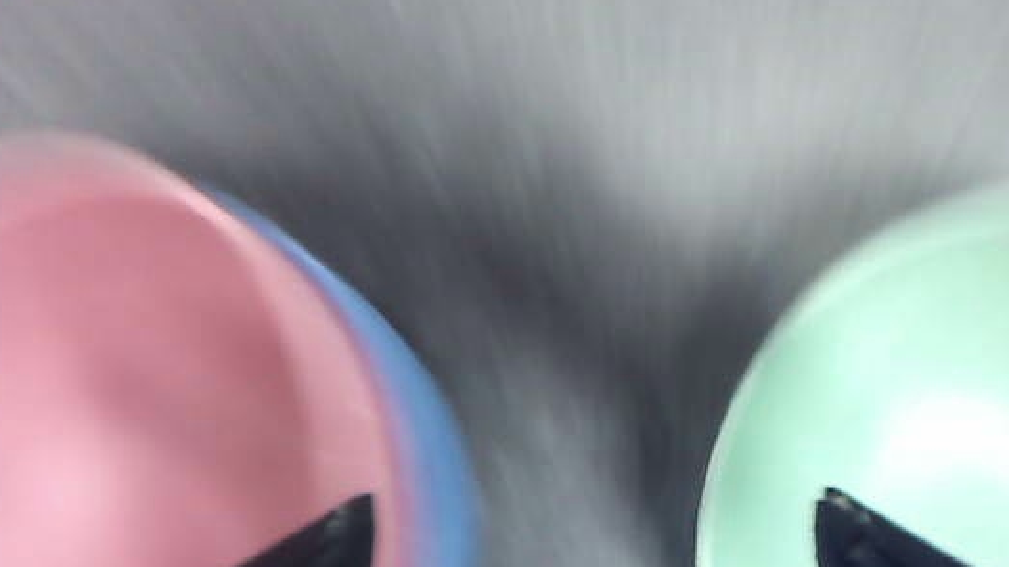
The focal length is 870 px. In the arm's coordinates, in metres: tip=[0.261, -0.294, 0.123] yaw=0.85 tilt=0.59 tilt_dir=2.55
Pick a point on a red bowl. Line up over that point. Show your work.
Red bowl: at (144, 437)
Where the gripper would land: (635, 531)
Gap right in the image ≈ -0.130 m
Gap up in the image ≈ 0.027 m
Image right, in the arm's axes = (cos(yaw), sin(yaw)) = (cos(0.85), sin(0.85)) = (0.660, 0.751)
Image up, in the arm's axes = (-sin(yaw), cos(yaw)) = (-0.751, 0.660)
Move = gap right × image right + gap up × image up = -0.130 × (0.660, 0.751) + 0.027 × (-0.751, 0.660) = (-0.106, -0.080) m
Goal = tip + move = (0.261, -0.294) + (-0.106, -0.080) = (0.155, -0.374) m
Length of the move = √((-0.106)² + (-0.080)²) = 0.133 m
Lined up before moving (within 0.02 m)? 0.133 ≥ 0.02, so no
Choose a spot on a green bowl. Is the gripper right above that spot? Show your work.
Green bowl: at (965, 437)
Where the gripper would land: (635, 531)
Gap right in the image ≈ 0.092 m
Gap up in the image ≈ 0.025 m
Image right, in the arm's axes = (cos(yaw), sin(yaw)) = (cos(0.85), sin(0.85)) = (0.660, 0.751)
Image up, in the arm's axes = (-sin(yaw), cos(yaw)) = (-0.751, 0.660)
Move = gap right × image right + gap up × image up = 0.092 × (0.660, 0.751) + 0.025 × (-0.751, 0.660) = (0.042, 0.086) m
Goal = tip + move = (0.261, -0.294) + (0.042, 0.086) = (0.303, -0.208) m
Length of the move = √(0.042² + 0.086²) = 0.096 m
Lined up (within 0.02 m)? 0.096 ≥ 0.02, so no
